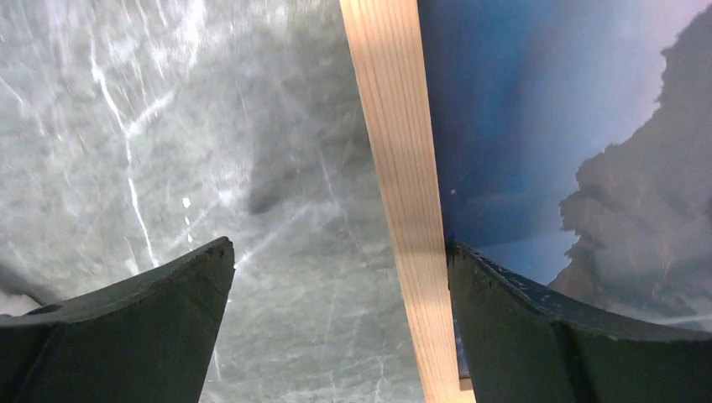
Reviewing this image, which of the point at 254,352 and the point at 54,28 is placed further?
the point at 254,352

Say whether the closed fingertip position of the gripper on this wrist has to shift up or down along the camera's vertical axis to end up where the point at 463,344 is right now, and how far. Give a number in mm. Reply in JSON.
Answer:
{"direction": "down", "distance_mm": 32}

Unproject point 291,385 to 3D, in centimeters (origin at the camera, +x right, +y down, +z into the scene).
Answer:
(-4.2, 12.0, 23.8)

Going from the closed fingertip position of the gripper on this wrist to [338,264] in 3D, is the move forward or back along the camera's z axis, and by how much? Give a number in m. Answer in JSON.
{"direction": "forward", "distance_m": 0.026}

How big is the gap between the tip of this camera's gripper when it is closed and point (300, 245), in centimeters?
2.9

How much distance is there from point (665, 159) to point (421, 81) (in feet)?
0.326

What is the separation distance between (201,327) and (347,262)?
74 millimetres

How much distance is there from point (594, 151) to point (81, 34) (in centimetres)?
18.8

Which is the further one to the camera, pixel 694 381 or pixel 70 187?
pixel 70 187

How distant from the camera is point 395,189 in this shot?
13.1cm

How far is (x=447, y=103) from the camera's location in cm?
12.5

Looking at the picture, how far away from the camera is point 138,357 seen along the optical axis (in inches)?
3.28

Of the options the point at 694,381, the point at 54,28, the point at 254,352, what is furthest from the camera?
the point at 254,352

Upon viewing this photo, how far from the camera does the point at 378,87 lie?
0.113 metres

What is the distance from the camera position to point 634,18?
0.108 metres

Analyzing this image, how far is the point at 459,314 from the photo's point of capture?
0.430 ft

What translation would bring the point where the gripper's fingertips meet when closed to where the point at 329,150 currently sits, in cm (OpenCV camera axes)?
(-0.4, -3.8, -0.7)

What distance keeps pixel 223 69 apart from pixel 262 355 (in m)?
0.169

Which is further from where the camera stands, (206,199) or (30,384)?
(206,199)

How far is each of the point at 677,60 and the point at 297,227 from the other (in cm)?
14.9

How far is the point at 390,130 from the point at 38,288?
21.4 cm

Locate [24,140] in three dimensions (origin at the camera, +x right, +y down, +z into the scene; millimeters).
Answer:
(-136, -26, 148)

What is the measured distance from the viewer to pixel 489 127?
5.11 inches

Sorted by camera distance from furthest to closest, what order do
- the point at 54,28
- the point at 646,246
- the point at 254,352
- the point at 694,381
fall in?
the point at 254,352
the point at 646,246
the point at 54,28
the point at 694,381

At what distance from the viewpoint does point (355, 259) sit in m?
0.173

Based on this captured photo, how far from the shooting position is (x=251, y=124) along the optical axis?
13.8cm

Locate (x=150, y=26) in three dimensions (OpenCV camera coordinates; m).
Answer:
(-0.069, -0.060, 0.121)
